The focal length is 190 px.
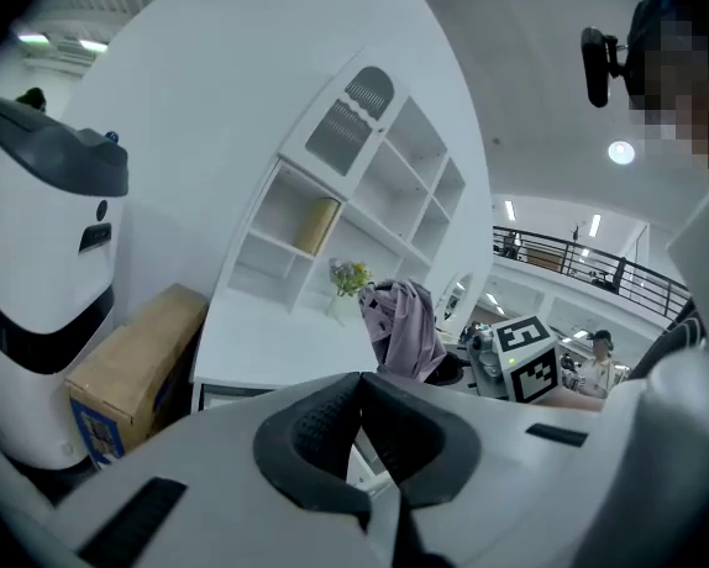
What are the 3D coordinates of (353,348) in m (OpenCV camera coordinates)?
(-0.003, 0.264, 0.733)

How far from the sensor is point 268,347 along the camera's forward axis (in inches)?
18.55

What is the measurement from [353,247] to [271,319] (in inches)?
24.61

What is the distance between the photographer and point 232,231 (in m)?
0.703

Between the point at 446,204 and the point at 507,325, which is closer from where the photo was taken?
the point at 507,325

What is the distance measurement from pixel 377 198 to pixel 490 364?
1.060 m

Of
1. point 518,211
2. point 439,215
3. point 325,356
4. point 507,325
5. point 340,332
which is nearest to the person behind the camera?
point 507,325

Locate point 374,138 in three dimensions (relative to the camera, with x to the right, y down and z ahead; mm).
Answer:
(81, -596, 648)

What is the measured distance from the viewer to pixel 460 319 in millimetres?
2241

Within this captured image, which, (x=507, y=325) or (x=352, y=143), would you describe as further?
(x=352, y=143)

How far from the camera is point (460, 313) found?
7.114 ft

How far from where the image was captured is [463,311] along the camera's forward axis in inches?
88.24

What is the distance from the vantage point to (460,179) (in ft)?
3.489

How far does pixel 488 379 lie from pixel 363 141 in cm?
82.4

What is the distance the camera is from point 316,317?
2.840 ft

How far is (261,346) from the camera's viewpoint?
0.456 metres

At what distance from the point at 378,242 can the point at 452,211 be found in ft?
1.793

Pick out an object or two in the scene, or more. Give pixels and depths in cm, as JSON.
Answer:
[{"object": "umbrella", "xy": [404, 327], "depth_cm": 16.7}]
